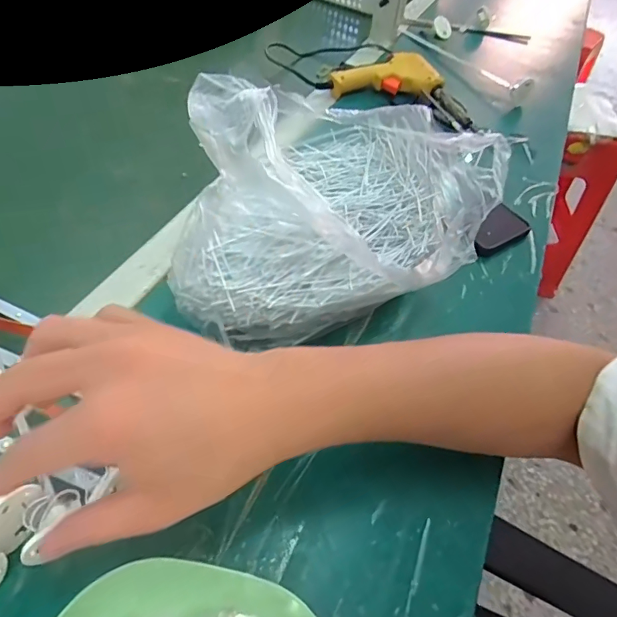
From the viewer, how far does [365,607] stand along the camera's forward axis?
254 mm

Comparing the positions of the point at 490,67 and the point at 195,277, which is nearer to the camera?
the point at 195,277

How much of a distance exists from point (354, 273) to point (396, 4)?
0.635 metres

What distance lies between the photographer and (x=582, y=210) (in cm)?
132.8

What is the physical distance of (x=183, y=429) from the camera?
7.36 inches

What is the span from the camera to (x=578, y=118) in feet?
3.875

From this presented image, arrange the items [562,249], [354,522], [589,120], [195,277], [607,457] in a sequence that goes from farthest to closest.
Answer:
[562,249] > [589,120] > [195,277] > [354,522] > [607,457]

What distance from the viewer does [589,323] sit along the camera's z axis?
4.708 feet

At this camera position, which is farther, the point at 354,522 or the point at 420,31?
the point at 420,31

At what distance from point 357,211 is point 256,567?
9.92 inches

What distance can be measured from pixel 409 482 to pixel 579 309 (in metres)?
1.433

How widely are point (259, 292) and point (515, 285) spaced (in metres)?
0.257

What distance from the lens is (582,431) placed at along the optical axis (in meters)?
0.261

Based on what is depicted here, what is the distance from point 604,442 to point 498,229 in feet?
0.846

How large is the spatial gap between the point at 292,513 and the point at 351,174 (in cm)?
27.4

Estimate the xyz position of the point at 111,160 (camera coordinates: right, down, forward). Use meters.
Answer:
(-0.222, -0.167, 0.507)

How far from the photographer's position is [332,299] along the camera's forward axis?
1.063ft

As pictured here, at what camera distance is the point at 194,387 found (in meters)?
0.197

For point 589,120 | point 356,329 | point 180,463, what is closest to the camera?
point 180,463

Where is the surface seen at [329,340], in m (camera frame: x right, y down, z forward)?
(0.017, 0.026, 0.366)

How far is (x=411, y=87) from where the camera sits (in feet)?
2.086

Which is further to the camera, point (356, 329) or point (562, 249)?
point (562, 249)

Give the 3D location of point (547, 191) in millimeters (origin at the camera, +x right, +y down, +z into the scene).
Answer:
(284, -139, 538)
